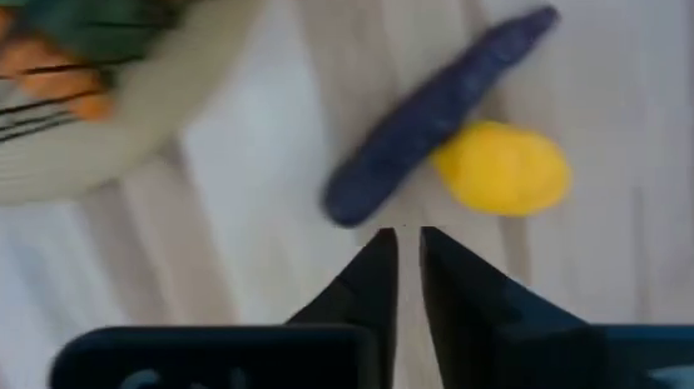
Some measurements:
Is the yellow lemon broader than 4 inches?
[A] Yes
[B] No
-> [B] No
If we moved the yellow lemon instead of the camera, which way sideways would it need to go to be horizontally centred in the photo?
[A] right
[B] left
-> [B] left
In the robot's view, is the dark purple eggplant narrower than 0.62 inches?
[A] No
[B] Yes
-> [A] No
